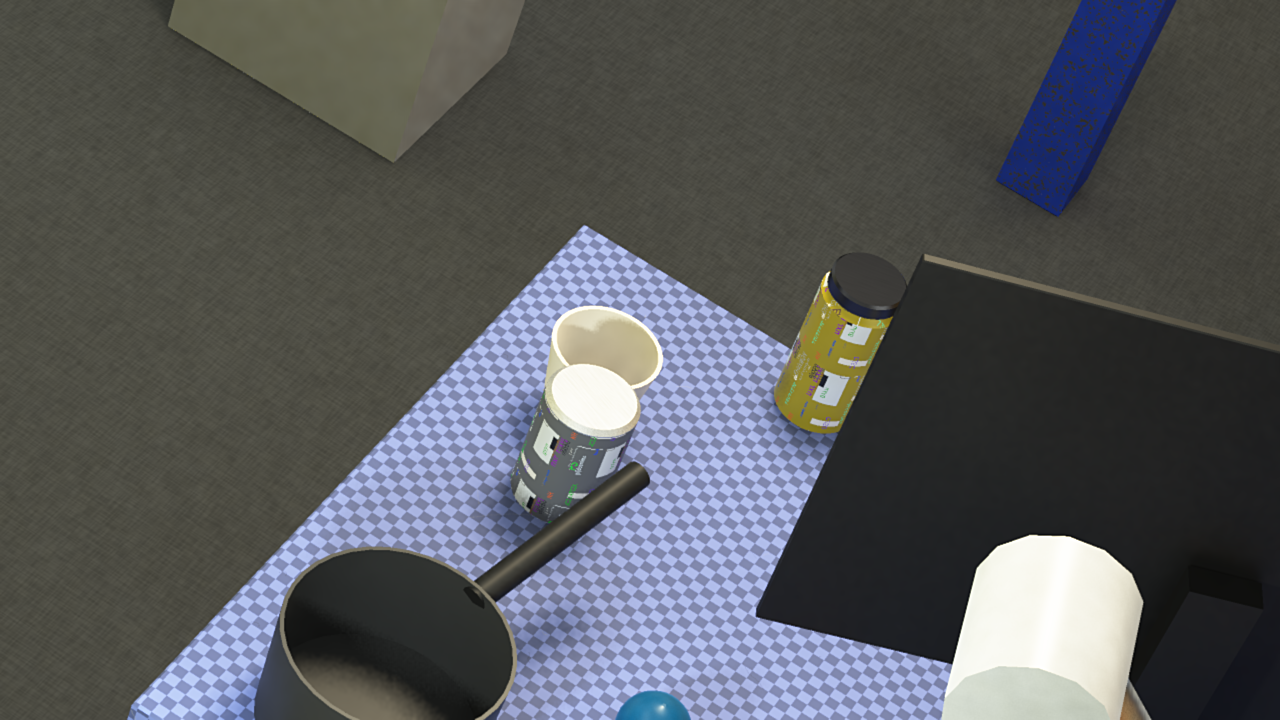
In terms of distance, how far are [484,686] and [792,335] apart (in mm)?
1541

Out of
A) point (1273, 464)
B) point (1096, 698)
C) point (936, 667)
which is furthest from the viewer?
point (936, 667)

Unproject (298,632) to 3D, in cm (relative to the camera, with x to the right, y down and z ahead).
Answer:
(-24.4, 19.5, 283.7)

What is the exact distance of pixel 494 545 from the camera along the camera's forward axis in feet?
9.774

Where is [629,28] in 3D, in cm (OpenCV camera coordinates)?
(-1.2, -38.6, 461.4)

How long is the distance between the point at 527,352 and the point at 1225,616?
25.47 inches

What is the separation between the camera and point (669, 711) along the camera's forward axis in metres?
2.837

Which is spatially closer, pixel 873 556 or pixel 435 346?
pixel 873 556

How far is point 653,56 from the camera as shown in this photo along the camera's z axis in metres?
4.591

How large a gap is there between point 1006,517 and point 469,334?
4.956 feet

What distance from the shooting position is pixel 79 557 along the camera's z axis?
3819 millimetres

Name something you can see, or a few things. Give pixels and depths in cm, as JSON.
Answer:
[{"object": "pot", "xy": [411, 627], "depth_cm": 286.6}, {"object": "can", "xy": [574, 439], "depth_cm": 294.2}]

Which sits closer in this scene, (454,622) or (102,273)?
(454,622)

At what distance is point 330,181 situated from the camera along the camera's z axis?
4.288 m

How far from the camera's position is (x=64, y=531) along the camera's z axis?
3.836 m

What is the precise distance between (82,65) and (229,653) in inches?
62.74

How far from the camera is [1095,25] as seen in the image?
14.515ft

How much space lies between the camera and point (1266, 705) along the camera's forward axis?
286.3 cm
